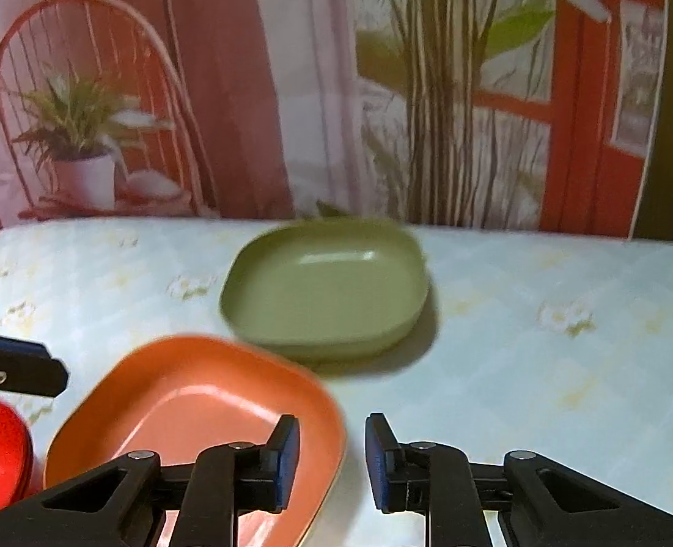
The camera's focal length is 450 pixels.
Estimate the true distance between the spot at pixel x=252, y=145 and the green plate at pixel x=327, y=287.

9.6 in

Estimate the camera's range to the table at pixel x=567, y=379.

10.8 in

Which one's further back, the spot at pixel x=569, y=176 or the spot at pixel x=252, y=145?

The spot at pixel x=252, y=145

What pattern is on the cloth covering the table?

It has a pale background with scattered white and yellowish flowers.

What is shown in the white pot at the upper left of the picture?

A leafy green plant

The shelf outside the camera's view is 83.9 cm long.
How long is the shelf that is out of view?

83.9 cm

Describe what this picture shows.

Black gripper jaws reach over a table with a green dish, an orange dish and part of a red object, in front of a printed backdrop of a chair, plants and curtains.

